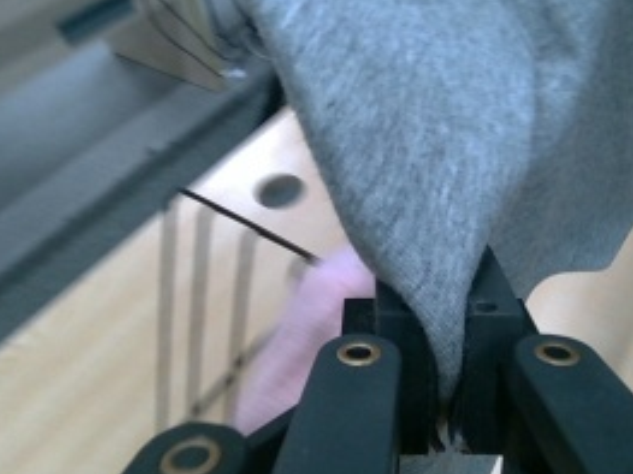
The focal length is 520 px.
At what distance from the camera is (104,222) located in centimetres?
141.8

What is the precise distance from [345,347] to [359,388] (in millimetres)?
10

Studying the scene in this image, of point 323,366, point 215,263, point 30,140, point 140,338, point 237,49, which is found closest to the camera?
point 323,366

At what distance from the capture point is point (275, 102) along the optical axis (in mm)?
1525

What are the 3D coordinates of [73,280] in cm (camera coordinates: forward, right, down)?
(130.5, -57.1, 10.3)

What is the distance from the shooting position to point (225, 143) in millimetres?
1566

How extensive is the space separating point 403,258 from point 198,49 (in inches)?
68.57

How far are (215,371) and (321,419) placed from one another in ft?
1.22

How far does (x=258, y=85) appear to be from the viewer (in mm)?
1748

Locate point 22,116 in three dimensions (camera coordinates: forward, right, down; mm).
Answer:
(1799, -942, -389)

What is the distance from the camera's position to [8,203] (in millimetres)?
1521

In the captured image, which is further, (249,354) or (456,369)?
(249,354)

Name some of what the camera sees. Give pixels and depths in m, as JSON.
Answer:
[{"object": "fabric", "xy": [465, 157], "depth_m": 0.083}]

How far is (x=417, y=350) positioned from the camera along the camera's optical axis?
8.1 cm

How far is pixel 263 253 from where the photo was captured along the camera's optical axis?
0.48 meters

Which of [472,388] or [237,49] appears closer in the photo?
[472,388]

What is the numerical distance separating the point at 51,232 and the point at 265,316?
3.839ft

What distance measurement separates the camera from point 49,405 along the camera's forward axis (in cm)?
42.1
